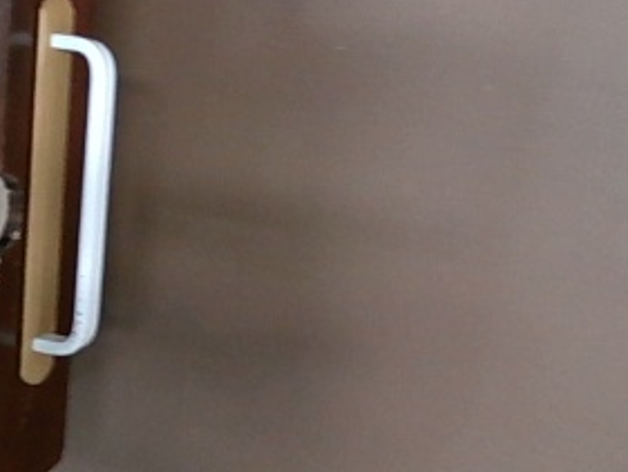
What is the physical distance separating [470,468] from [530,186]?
185 mm

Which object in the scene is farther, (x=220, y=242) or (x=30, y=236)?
(x=220, y=242)

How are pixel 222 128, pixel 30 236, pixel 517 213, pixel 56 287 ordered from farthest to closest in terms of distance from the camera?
pixel 222 128 → pixel 517 213 → pixel 56 287 → pixel 30 236

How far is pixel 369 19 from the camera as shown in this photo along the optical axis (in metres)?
0.536

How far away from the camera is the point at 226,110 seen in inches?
22.63

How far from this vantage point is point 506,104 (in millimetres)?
520

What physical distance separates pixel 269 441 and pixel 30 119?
28.8 centimetres

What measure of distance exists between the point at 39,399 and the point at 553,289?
0.310 metres

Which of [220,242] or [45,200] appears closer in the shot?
[45,200]

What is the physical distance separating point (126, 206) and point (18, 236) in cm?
16.9

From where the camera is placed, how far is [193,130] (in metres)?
0.585

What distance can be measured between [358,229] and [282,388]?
12.4 cm

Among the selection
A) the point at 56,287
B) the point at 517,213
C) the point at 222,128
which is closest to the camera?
the point at 56,287

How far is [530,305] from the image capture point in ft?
1.761

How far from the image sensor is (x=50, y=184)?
0.459 metres

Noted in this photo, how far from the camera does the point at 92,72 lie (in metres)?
0.453

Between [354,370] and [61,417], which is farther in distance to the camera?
[354,370]

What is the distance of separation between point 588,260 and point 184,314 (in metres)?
0.272

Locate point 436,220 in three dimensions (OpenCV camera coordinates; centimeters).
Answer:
(7.6, -1.0, 54.5)

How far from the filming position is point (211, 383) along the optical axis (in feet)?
2.010

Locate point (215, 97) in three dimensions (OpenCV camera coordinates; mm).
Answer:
(-66, -93, 576)

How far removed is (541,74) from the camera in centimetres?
51.1

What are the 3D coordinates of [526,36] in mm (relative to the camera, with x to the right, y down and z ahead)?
(124, -117, 510)
